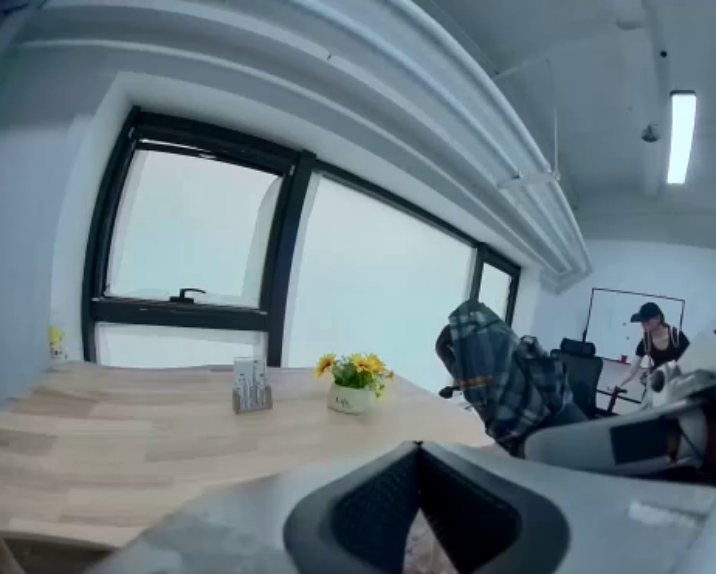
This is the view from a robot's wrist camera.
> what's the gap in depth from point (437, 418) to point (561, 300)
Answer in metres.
1.68 m
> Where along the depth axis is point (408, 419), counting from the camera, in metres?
0.59 m
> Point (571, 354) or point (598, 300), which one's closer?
Point (571, 354)
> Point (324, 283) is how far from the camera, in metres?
1.36 m
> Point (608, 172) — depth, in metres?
1.50 m
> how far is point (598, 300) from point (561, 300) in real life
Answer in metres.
0.49 m
